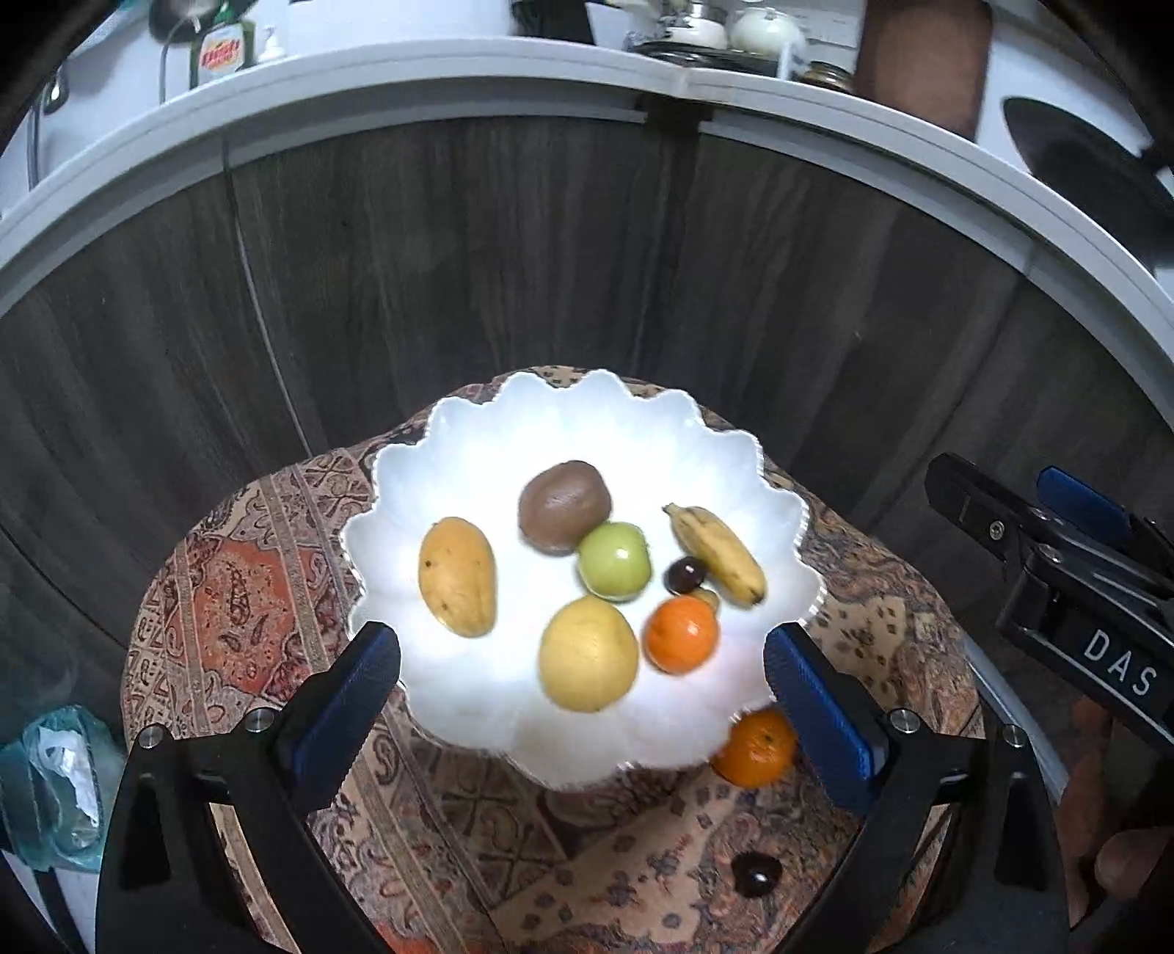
- nearer of the mango located at (457,577) and the white scalloped bowl located at (470,447): the mango
- the mango located at (457,577) to the patterned cloth located at (221,588) straight line: 205 millimetres
- approx. length of the mango located at (457,577): 72 millimetres
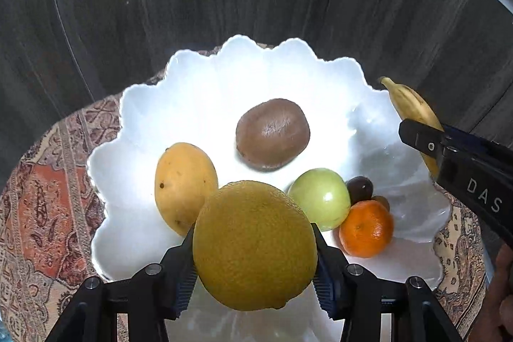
- nearer of the large yellow citrus fruit located at (254,245) and the white scalloped bowl located at (192,78): the large yellow citrus fruit
- the white scalloped bowl located at (192,78) to the kiwi located at (272,133) straight line: 95 millimetres
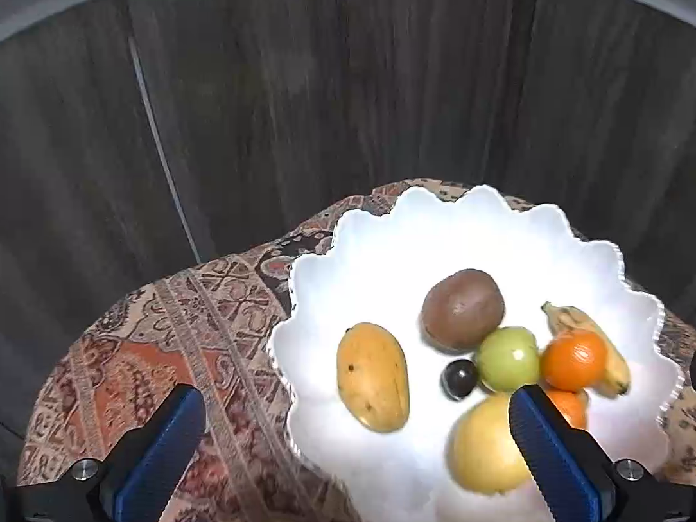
- nearer of the yellow citrus located at (485,447) and the kiwi located at (461,308): the yellow citrus
- the green apple located at (509,358) to the mango located at (373,376) straight line: 89 millimetres
